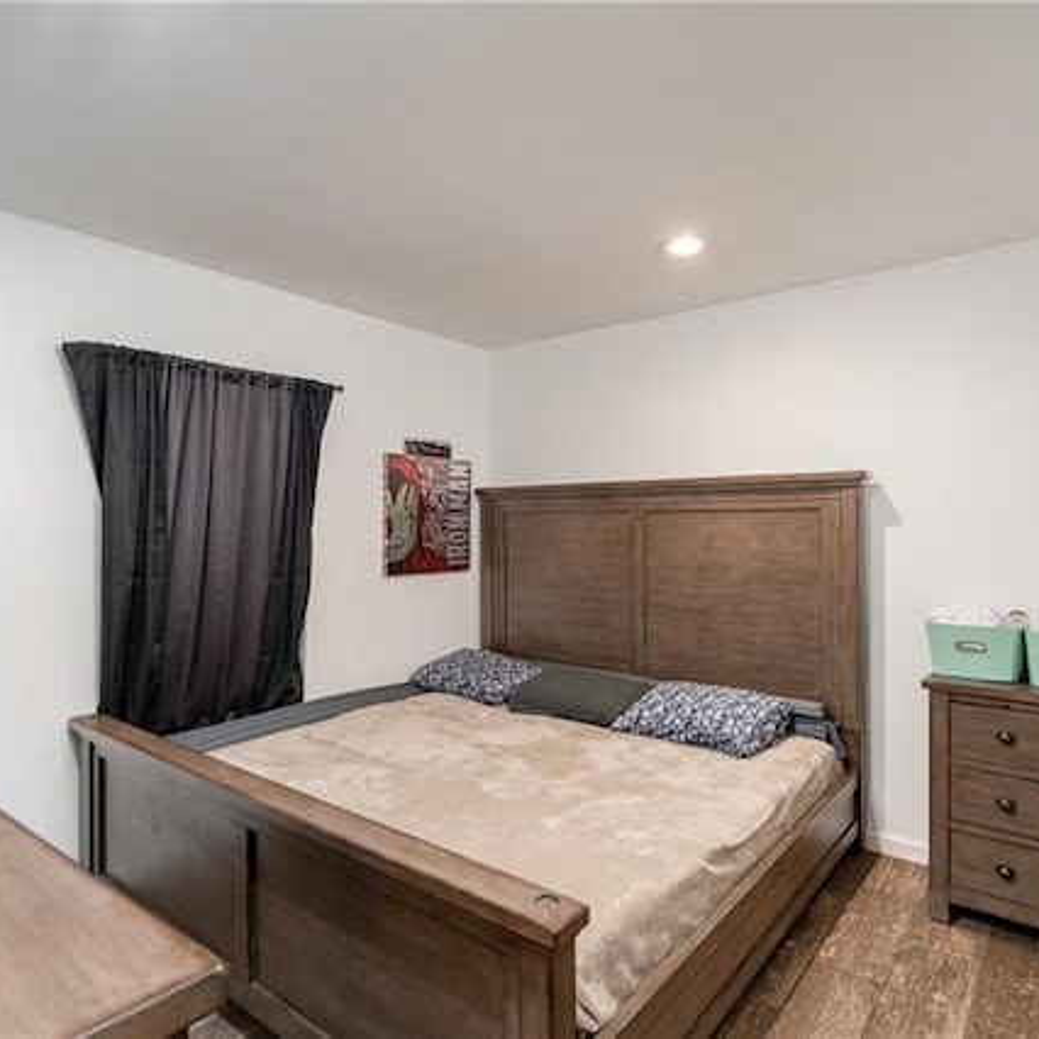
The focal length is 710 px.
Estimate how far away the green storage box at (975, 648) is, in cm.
249.4
